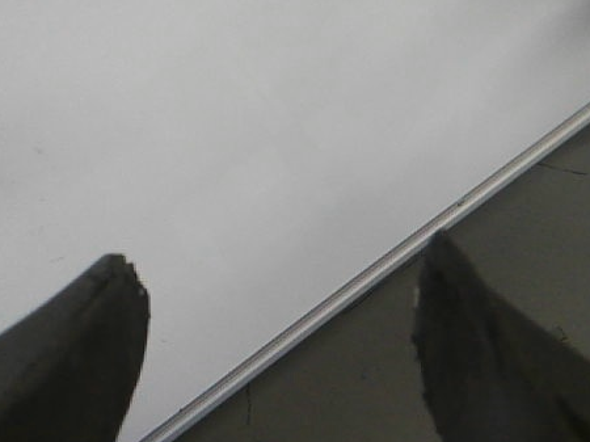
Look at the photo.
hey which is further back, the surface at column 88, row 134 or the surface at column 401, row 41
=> surface at column 401, row 41
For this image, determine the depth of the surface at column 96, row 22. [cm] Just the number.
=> 33.9
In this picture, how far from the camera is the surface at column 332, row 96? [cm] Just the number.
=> 42.6
